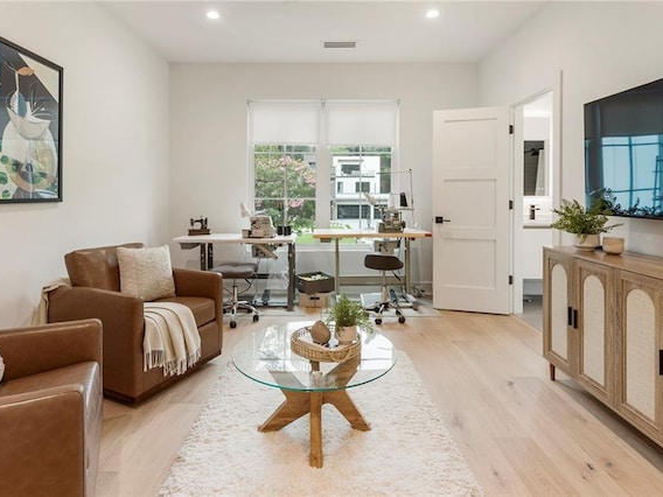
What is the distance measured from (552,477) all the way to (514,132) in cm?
340

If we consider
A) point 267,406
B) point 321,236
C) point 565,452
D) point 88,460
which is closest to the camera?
point 88,460

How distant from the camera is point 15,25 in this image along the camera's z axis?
2536 mm

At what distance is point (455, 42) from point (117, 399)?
14.6 feet

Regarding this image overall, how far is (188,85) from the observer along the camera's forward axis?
5.08m

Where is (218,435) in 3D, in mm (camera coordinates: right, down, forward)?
(-543, 901, 2052)

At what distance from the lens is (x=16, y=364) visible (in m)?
1.76

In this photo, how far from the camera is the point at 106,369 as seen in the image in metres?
2.37

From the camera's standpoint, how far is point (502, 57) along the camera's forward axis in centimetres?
454

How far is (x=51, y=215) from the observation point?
2882 mm

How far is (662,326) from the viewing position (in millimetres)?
1842

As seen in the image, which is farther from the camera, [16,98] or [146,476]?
[16,98]

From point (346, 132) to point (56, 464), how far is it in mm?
4624

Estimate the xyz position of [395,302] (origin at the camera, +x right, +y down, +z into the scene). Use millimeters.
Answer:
(668, 572, 4548)

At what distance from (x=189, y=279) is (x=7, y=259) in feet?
3.56

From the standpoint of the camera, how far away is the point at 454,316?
4.37 meters

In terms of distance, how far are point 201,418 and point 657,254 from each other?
2691mm

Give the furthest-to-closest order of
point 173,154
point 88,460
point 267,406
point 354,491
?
1. point 173,154
2. point 267,406
3. point 354,491
4. point 88,460

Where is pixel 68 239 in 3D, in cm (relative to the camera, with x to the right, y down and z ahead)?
(-191, -6, 307)

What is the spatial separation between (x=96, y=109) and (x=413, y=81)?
11.4 feet

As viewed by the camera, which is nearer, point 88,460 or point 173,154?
point 88,460

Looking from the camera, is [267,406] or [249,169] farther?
[249,169]

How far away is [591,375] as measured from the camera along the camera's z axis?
7.76ft
